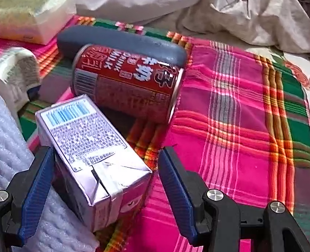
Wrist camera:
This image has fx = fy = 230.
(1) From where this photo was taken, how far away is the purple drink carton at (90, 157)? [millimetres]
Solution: Roughly 111 mm.
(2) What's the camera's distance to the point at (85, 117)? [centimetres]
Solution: About 12.7 cm.
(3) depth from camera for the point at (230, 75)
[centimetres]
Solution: 25.0 cm.
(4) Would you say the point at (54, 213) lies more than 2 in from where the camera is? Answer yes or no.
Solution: Yes.
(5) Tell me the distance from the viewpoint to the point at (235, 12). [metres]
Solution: It's 0.462 m away.
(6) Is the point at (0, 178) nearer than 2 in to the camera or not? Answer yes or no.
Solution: No.
